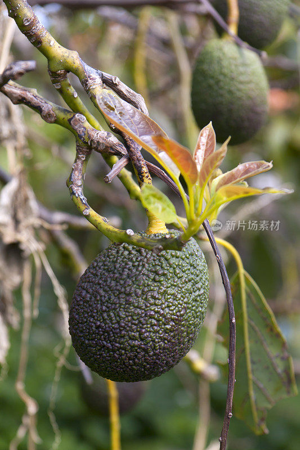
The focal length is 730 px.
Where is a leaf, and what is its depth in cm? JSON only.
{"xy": [258, 356], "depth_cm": 55.1}
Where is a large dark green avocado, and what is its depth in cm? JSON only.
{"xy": [138, 310], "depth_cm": 40.7}
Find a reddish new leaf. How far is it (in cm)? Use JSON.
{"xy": [133, 125], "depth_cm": 39.1}
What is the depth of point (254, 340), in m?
0.551
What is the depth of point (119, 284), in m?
0.411
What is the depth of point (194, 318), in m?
0.424
